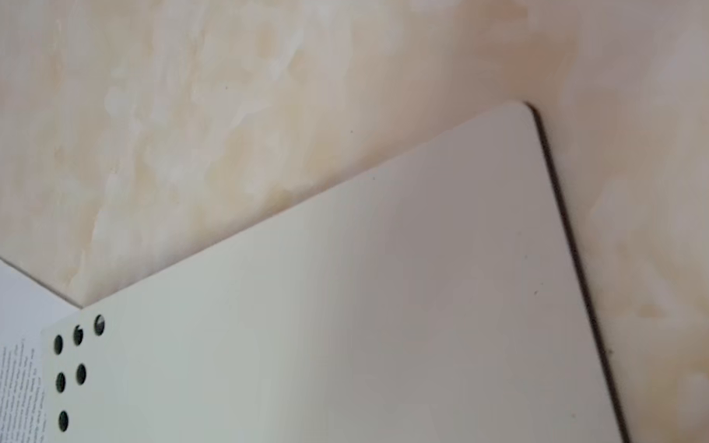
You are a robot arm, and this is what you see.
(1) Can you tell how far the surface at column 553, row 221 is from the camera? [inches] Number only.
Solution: 5.0
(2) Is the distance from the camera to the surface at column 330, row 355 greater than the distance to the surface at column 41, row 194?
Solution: No
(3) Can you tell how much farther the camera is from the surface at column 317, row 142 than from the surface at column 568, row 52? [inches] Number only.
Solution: 2.4
